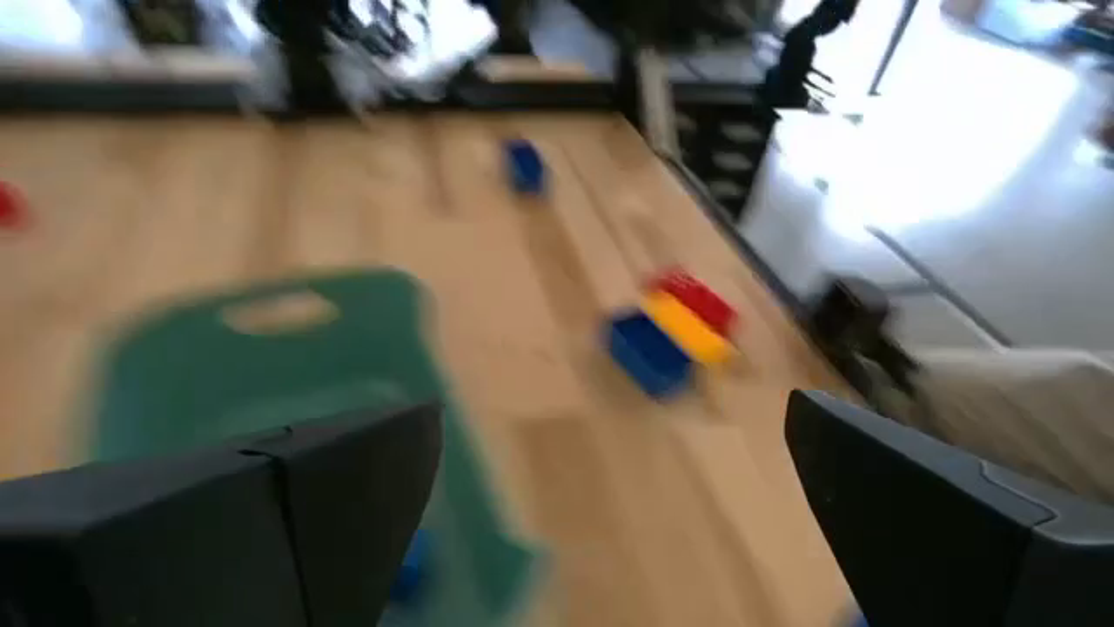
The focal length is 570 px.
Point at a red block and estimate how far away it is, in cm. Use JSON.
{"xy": [674, 281], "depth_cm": 42.2}
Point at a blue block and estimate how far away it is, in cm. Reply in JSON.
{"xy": [648, 354], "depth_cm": 37.0}
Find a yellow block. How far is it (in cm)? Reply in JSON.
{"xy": [702, 342], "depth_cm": 37.6}
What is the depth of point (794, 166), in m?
2.489
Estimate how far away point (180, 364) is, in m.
0.269
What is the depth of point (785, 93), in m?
0.741
